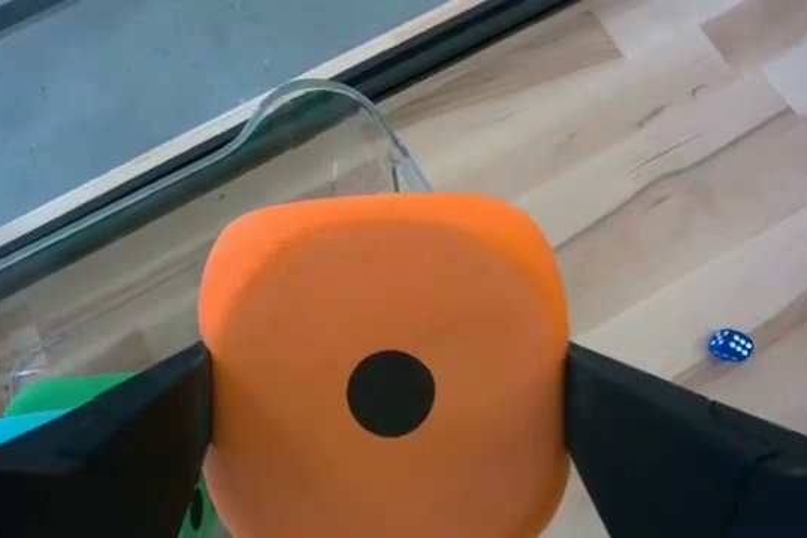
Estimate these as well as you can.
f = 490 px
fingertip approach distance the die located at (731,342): 13.6cm.
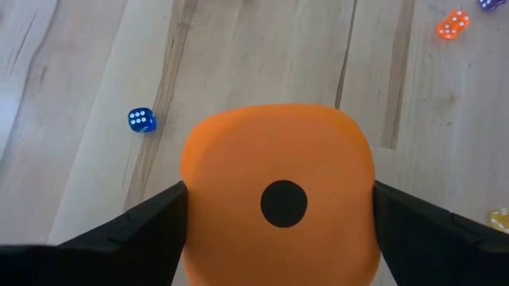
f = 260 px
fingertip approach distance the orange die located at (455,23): 10.5cm.
